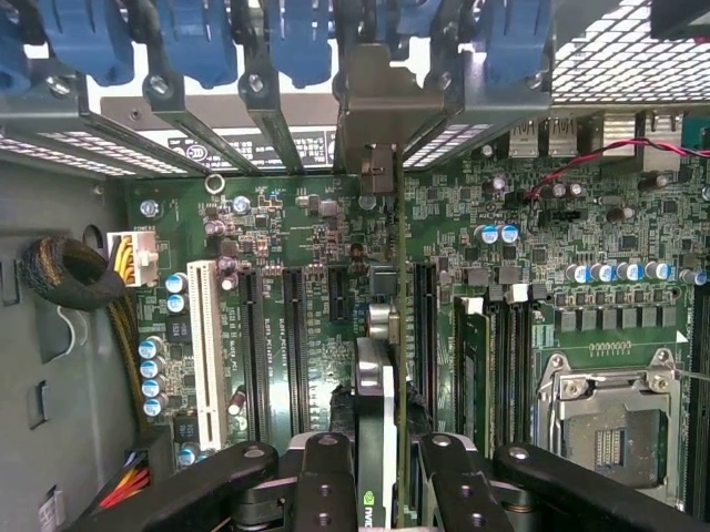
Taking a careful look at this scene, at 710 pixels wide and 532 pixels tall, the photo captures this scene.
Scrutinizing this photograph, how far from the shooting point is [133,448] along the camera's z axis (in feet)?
0.626

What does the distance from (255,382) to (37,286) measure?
0.103 meters

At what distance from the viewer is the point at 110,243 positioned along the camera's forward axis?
179 millimetres

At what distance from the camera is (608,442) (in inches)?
8.77

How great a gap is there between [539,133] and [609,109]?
1.12 inches

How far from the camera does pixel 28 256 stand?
14.1cm

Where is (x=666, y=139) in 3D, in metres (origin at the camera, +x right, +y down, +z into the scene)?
(0.132, -0.056, 0.182)

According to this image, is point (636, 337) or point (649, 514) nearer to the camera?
point (649, 514)

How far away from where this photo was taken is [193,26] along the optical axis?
0.079 metres

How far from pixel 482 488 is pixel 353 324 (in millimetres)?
130

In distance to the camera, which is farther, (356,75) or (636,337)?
(636,337)

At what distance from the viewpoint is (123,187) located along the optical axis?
0.653ft

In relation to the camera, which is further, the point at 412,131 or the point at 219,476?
the point at 412,131

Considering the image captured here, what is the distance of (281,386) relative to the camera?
0.695 feet

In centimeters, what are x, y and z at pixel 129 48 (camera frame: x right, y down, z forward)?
(-4.5, -4.5, 8.6)

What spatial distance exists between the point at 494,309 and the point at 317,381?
3.59 inches

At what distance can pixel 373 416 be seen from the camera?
0.426 feet

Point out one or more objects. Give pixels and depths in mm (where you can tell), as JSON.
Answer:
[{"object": "silver processor socket", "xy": [605, 427], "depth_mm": 222}, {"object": "gpu", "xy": [375, 381]}, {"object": "green motherboard", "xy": [298, 221], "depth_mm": 206}]
